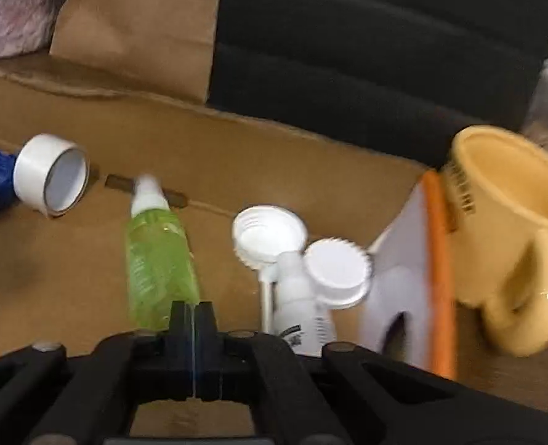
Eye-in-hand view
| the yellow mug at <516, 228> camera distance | 22.2 cm |
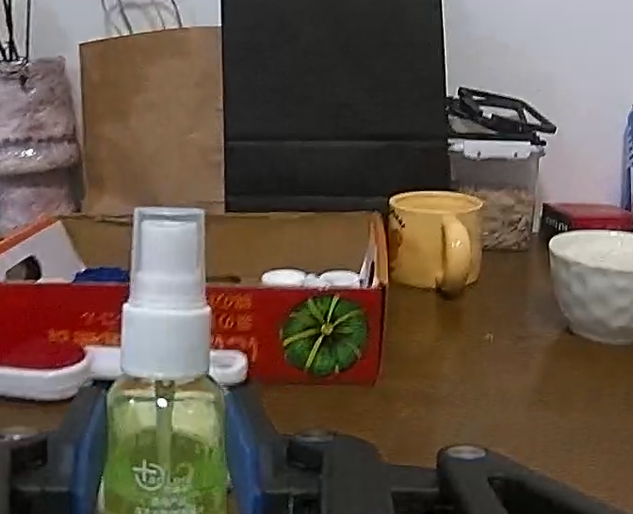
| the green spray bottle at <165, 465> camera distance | 12.9 cm |
